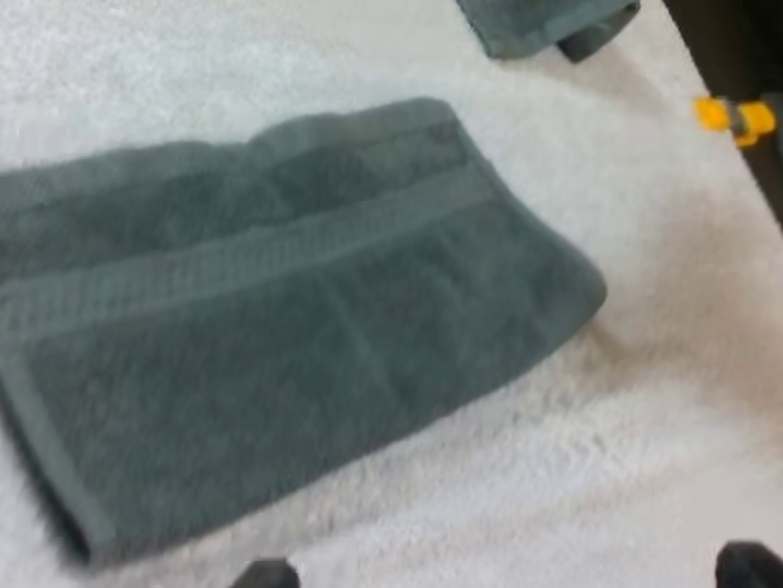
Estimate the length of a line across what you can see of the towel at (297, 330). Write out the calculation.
Real size ≈ 13.5 cm
Edge pixels: (218, 146), (353, 458)
Size in pixels = √((353 − 218)² + (458 − 146)²) = 340 px
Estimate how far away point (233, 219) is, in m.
0.354
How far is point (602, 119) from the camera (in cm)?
54.9
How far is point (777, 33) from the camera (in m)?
1.354
